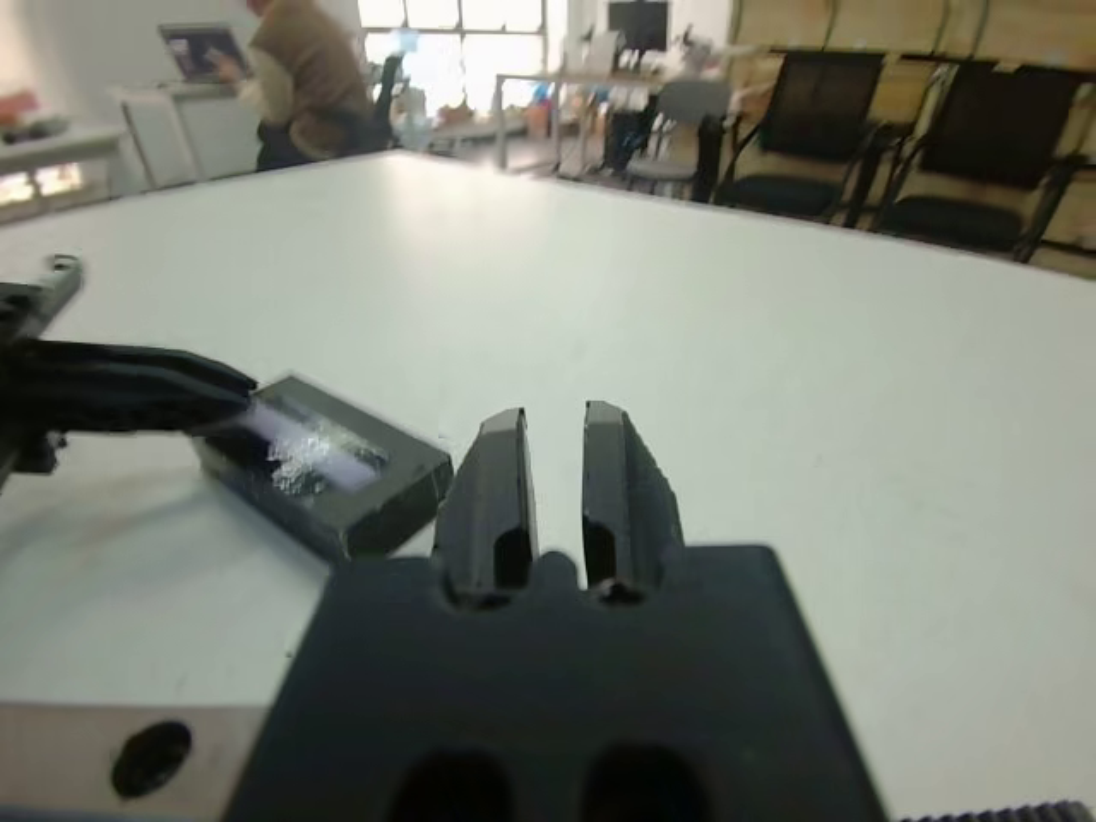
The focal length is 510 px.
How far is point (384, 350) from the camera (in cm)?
33.1
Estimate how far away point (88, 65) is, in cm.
238.9
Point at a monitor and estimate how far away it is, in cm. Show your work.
Position in the image: (644, 35)
Edges: (608, 26), (668, 26)
Span in pixels = 668 − 608 = 60 px
Real span ≈ 37.4 cm
Distance = focal length × real span ÷ span in pixels = 510 × 37.4 ÷ 60 = 317.9 cm
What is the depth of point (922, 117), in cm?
199.8
